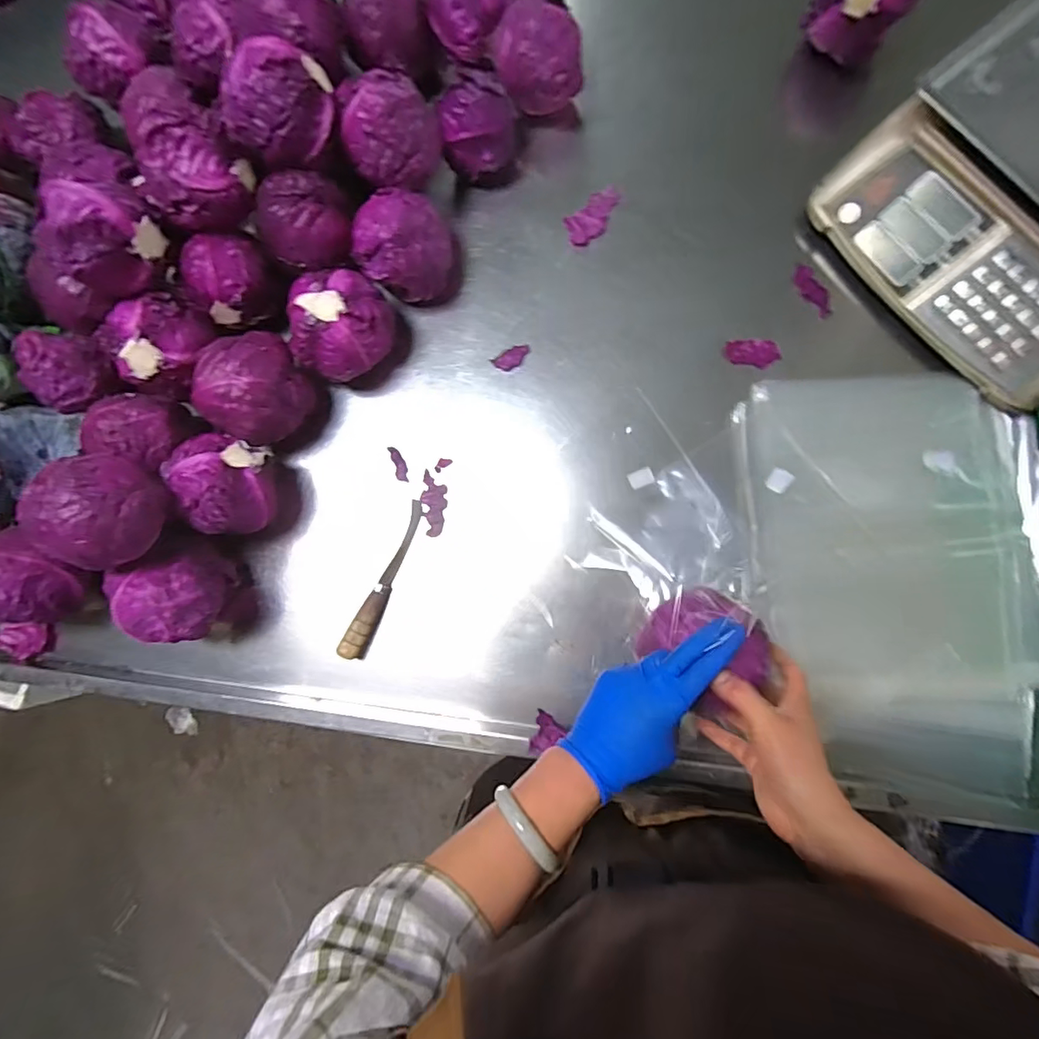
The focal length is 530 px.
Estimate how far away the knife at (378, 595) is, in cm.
63.7
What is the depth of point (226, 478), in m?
0.590
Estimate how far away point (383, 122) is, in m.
0.575
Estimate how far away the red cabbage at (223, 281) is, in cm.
65.2
